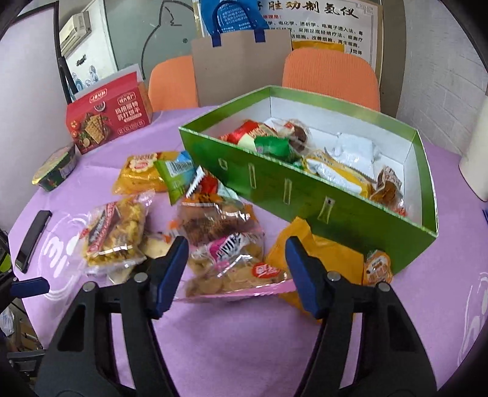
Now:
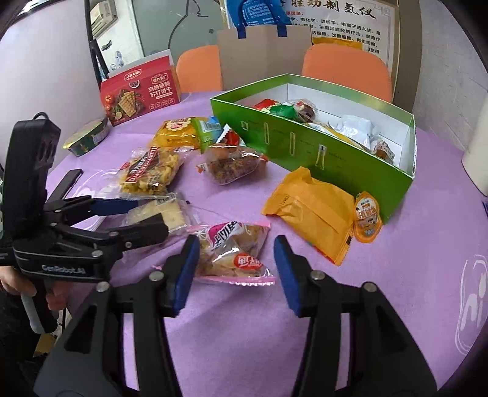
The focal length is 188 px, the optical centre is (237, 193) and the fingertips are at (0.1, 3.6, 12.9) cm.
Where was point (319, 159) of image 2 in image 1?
[323, 213]
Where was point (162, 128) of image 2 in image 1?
[125, 168]
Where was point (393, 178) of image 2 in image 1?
[415, 237]
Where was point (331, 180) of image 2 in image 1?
[336, 234]
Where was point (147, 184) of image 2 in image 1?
[114, 250]
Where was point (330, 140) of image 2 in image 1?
[337, 192]
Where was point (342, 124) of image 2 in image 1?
[341, 149]
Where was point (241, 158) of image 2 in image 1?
[221, 221]
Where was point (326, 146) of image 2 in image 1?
[333, 199]
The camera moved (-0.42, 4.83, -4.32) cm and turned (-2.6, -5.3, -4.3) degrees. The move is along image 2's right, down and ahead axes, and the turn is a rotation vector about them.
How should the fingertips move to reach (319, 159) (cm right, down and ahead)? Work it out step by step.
Match in image 1: (323, 213)
Lens distortion: too large to triangulate
Depth ≈ 17.4 cm
Right of the camera ≈ 8.3 cm
Down from the camera ≈ -3.4 cm
Offset = (right, down, depth) - fingertips = (8.3, -3.4, 17.4) - (0.1, 3.6, 12.9) = (8.2, -7.0, 4.5) cm
Between the fingers? no
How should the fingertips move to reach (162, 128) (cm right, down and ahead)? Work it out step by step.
Match in image 1: (125, 168)
Lens distortion: too large to triangulate
Depth ≈ 26.4 cm
Right of the camera ≈ -11.7 cm
Down from the camera ≈ -10.1 cm
Offset = (right, down, depth) - fingertips = (-11.7, -10.1, 26.4) - (0.1, 3.6, 12.9) = (-11.8, -13.7, 13.5) cm
Between the fingers? no
